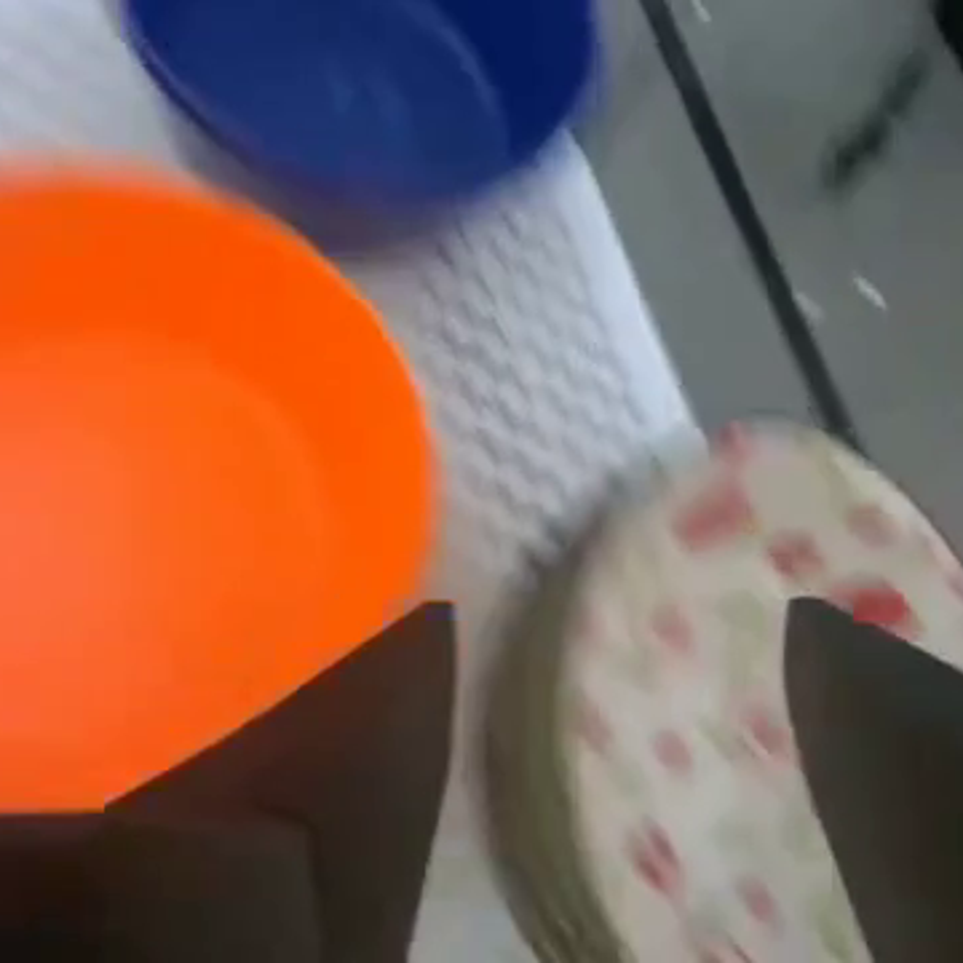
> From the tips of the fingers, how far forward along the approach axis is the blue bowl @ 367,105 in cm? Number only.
18.5
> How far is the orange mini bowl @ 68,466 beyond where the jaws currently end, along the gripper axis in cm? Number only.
9.0
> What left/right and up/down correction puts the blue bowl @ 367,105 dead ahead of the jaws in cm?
6.4 left, 7.2 up
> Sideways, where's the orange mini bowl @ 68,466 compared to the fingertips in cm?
12.0 left
